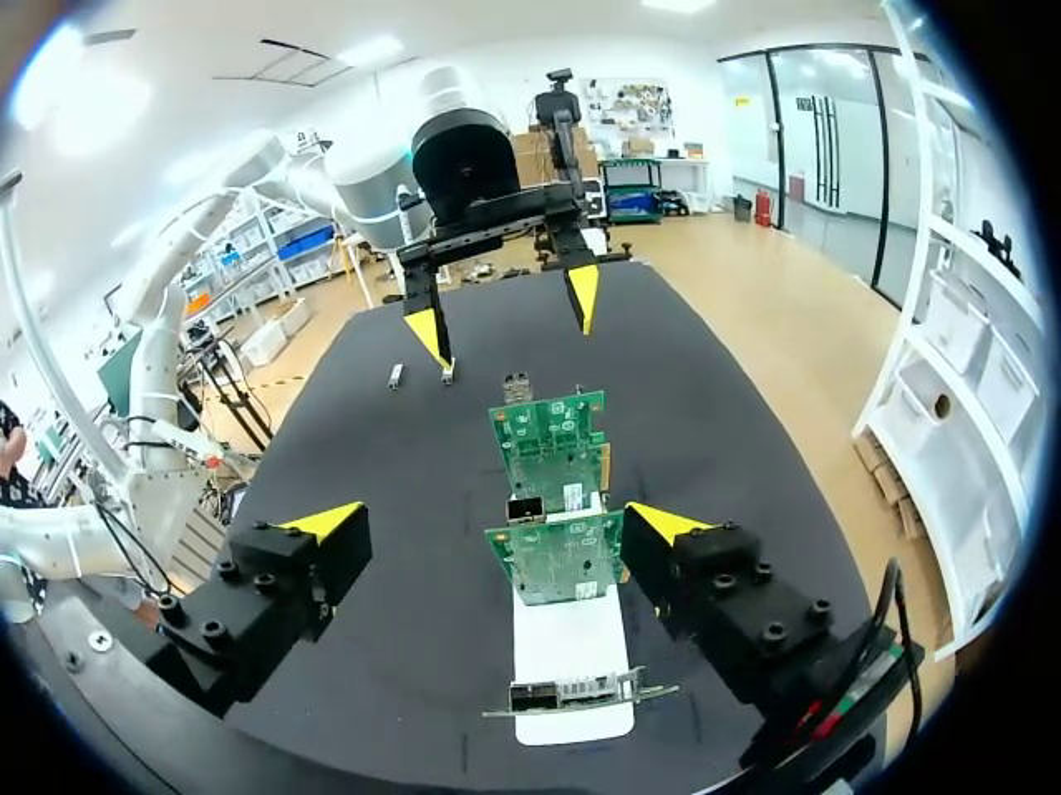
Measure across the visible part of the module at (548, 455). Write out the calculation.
Real size ≈ 6.8 cm
Edge pixels: (504, 462), (609, 447)
Size in pixels = √((609 − 504)² + (462 − 447)²) = 106 px
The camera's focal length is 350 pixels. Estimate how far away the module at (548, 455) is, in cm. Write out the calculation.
Depth = focal length × real size ÷ size in pixels = 350 × 6.8 ÷ 106 = 22.5 cm
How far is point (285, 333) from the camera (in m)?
2.79
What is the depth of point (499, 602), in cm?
23.6
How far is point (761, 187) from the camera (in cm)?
298.1
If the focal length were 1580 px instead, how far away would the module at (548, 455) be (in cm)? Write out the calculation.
Depth = focal length × real size ÷ size in pixels = 1580 × 6.8 ÷ 106 = 101.4 cm
